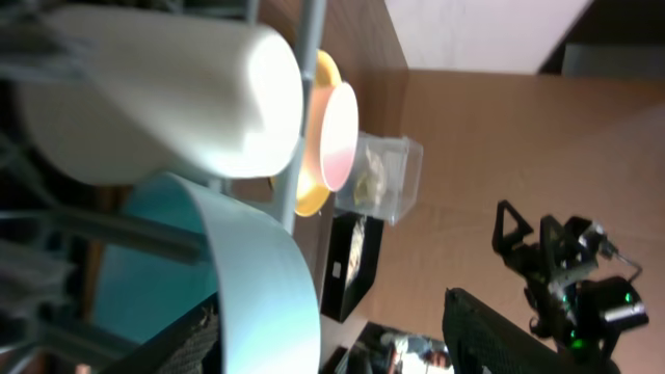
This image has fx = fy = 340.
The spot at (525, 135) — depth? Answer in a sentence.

Looking through the camera, the spot at (525, 135) is about 94.4 centimeters away.

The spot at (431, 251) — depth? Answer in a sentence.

Looking through the camera, the spot at (431, 251) is about 102.1 centimeters away.

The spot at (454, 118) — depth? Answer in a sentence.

Looking through the camera, the spot at (454, 118) is about 100.3 centimeters away.

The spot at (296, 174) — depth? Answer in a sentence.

Looking through the camera, the spot at (296, 174) is about 17.7 centimeters away.

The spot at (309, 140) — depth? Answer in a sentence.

Looking through the camera, the spot at (309, 140) is about 33.3 centimeters away.

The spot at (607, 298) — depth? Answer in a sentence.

Looking through the camera, the spot at (607, 298) is about 46.6 centimeters away.

